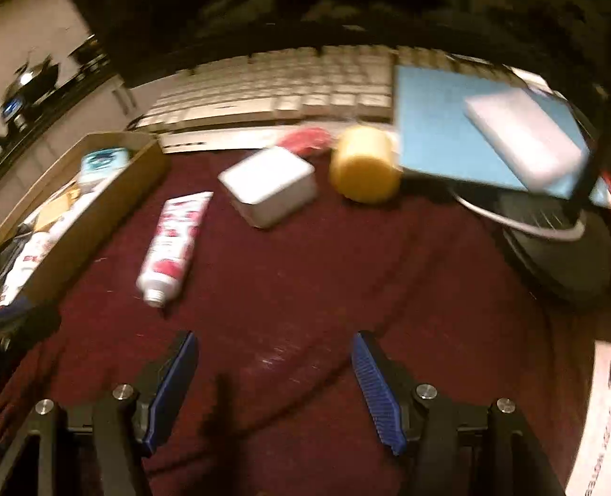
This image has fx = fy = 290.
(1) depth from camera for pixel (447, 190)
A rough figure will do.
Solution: Around 0.18 m.
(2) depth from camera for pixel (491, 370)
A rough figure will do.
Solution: Around 0.11 m.
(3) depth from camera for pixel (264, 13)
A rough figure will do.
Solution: Around 0.25 m.
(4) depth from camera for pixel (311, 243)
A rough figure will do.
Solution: Around 0.17 m.
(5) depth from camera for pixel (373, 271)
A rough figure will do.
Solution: Around 0.16 m.
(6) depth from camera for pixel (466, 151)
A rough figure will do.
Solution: Around 0.17 m.
